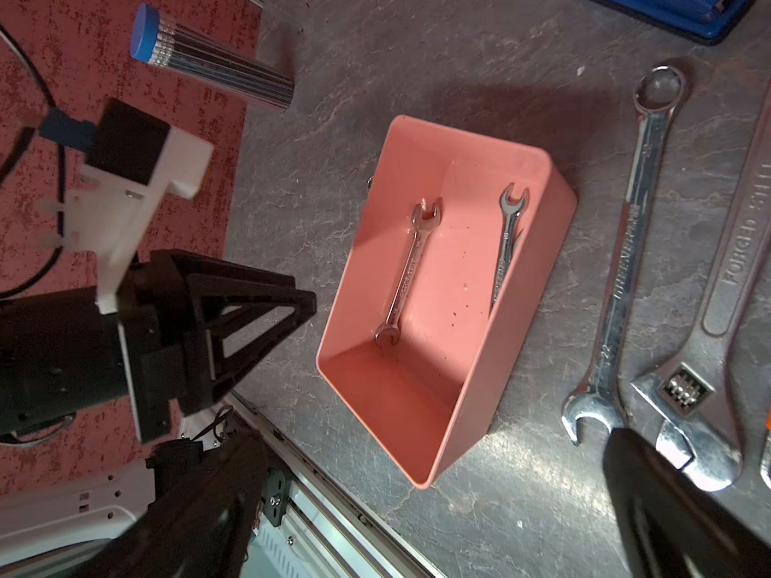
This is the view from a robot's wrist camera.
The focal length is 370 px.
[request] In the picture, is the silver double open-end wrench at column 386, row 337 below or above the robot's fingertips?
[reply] above
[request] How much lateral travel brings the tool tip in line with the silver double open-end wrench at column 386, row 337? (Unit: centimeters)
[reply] left: 4.7
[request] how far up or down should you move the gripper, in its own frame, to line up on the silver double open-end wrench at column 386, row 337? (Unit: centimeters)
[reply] down: 17.1
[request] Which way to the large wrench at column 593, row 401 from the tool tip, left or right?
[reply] right
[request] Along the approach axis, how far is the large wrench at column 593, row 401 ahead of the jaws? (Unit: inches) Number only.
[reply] 5.1
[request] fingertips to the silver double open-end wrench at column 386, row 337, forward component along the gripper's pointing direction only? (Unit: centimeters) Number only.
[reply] 24.6
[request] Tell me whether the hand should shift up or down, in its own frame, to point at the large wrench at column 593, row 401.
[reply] down
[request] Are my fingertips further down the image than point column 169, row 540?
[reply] no
